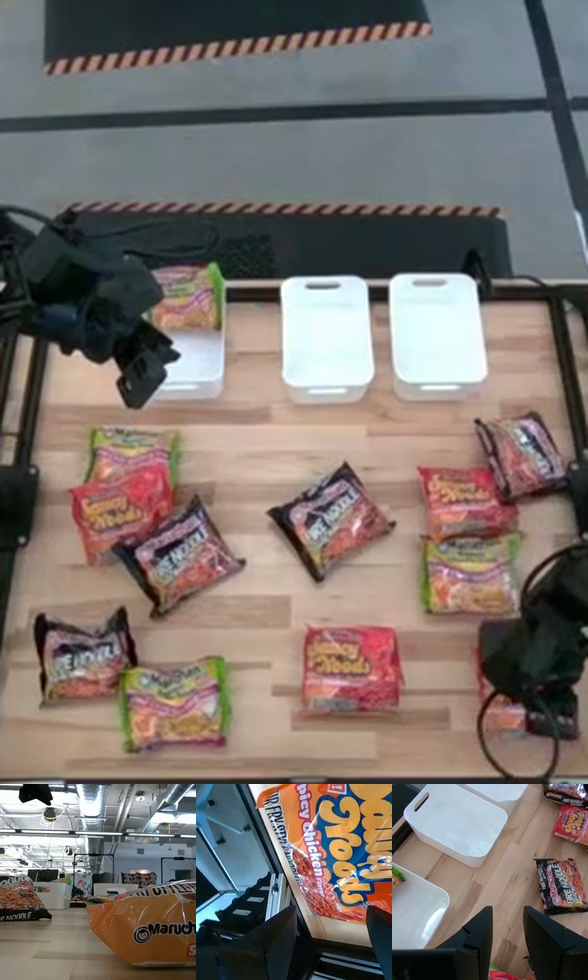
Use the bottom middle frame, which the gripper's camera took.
**Align with the red-orange glossy Spicy Chicken packet seen at column 379, row 855: left or right?**
Right

**In the wrist camera image, does the gripper need to move up or down to point straight at the red-orange glossy Spicy Chicken packet seen at column 379, row 855?**
Up

